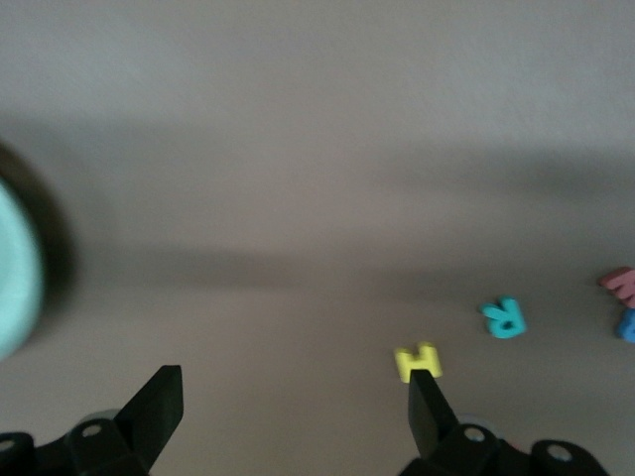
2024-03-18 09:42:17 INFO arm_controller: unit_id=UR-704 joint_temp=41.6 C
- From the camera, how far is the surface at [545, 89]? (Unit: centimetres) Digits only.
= 26.7
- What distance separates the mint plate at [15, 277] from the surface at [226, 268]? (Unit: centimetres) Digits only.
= 15.9
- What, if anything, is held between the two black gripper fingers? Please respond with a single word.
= Nothing
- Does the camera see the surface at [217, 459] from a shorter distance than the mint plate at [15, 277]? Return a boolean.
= False
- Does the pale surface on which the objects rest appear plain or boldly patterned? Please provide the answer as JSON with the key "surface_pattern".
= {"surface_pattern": "plain"}
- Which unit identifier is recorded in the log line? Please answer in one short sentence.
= The recorded unit identifier is UR-704.
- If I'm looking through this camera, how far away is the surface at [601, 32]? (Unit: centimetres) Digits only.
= 25.7
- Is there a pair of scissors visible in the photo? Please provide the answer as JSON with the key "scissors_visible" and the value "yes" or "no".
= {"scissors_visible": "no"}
